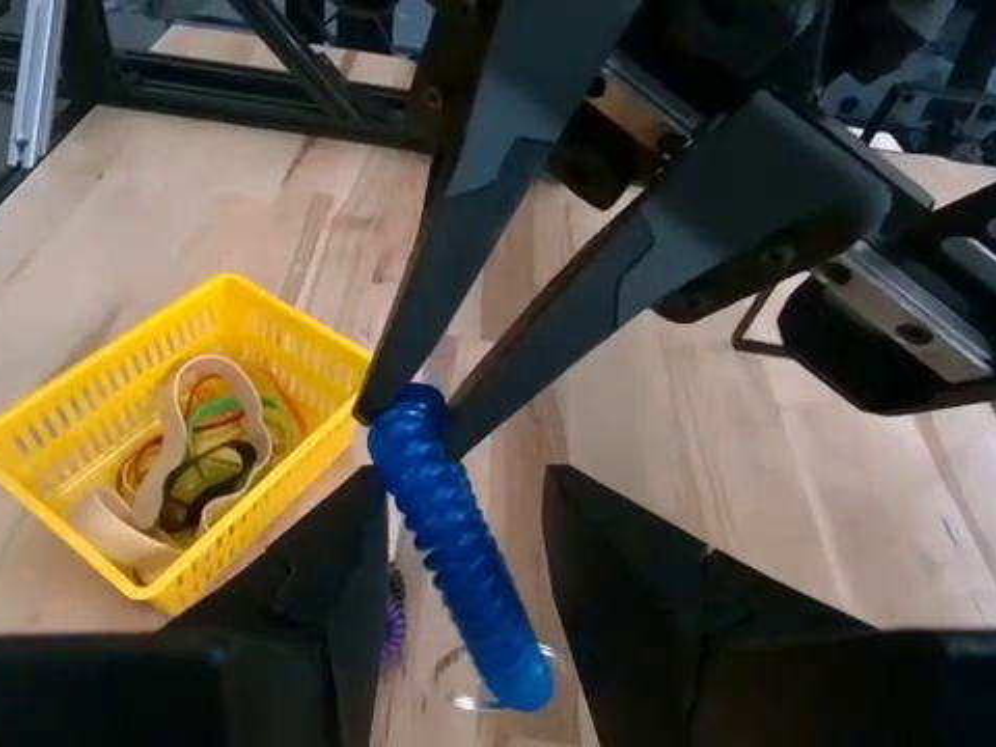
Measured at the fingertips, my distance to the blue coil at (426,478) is 16 millimeters.
